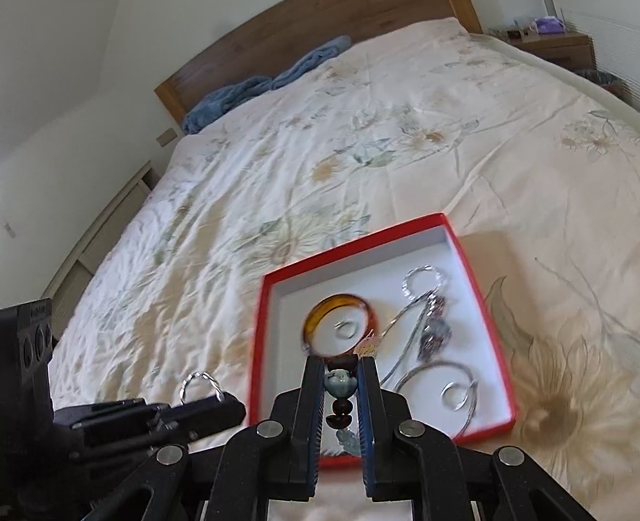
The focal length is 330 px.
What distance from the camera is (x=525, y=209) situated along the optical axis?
10.97 inches

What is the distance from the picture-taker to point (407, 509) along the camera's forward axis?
163 millimetres

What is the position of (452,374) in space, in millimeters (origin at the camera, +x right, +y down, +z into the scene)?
(103, 88, 228)

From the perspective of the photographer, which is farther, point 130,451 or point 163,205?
point 163,205

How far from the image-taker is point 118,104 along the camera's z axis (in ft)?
5.870

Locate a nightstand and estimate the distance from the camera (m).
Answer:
(558, 45), 0.942 m

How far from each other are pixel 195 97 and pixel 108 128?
28.69 inches

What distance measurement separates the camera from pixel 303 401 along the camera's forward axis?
9.1cm

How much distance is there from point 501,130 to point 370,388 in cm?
45.4

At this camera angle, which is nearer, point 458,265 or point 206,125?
point 458,265

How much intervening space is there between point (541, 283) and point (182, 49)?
2121 mm

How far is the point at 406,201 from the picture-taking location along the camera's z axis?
382 millimetres

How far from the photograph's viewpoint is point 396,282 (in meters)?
0.314

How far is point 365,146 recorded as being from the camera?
0.564 m

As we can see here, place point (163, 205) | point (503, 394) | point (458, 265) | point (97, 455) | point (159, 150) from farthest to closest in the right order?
point (159, 150)
point (163, 205)
point (458, 265)
point (503, 394)
point (97, 455)

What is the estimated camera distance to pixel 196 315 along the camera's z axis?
0.468m

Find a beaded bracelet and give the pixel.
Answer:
[340,385]

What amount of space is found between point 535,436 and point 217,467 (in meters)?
0.205

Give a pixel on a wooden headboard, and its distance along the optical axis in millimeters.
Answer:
[310, 23], 1373 millimeters

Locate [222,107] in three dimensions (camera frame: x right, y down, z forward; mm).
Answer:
(-471, -732, 1388)
